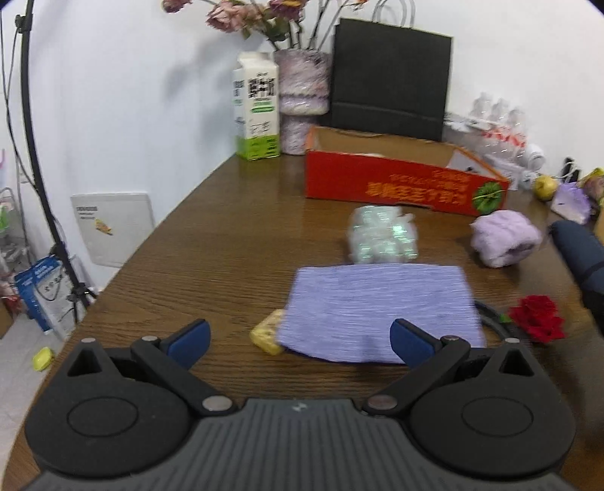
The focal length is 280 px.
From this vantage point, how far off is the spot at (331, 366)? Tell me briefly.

17.4 centimeters or so.

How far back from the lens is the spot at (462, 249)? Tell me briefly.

Maybe 30.1 centimeters.

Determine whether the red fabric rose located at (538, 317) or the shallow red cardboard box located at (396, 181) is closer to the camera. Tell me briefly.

The red fabric rose is the nearer one.

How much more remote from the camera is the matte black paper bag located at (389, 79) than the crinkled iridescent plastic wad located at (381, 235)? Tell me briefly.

It's 26.1 centimeters deeper.

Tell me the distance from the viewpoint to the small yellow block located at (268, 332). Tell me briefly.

18.1 centimeters from the camera.

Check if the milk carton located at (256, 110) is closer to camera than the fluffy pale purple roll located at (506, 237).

no

